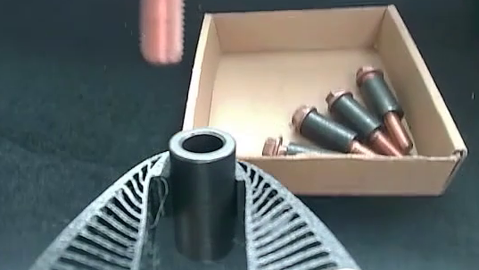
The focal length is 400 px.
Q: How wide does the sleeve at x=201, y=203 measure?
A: Best guess: 0.020 m.
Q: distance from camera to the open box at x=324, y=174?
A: Its depth is about 0.248 m.
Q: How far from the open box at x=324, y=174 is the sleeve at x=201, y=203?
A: approx 0.152 m
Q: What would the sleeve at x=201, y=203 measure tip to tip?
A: Around 0.040 m, longest side.
